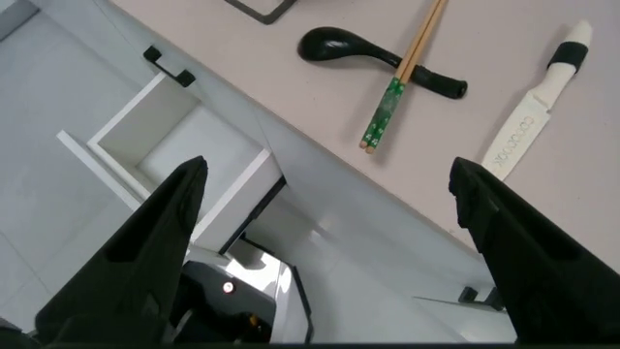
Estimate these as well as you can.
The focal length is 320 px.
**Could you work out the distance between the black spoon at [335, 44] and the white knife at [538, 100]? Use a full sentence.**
The Euclidean distance from the black spoon at [335, 44] to the white knife at [538, 100] measures 19.2 cm.

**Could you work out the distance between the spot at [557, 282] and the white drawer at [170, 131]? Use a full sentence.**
The Euclidean distance from the spot at [557, 282] to the white drawer at [170, 131] measures 82.4 cm.

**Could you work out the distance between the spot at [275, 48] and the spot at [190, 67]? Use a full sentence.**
The Euclidean distance from the spot at [275, 48] to the spot at [190, 67] measures 17.0 cm.

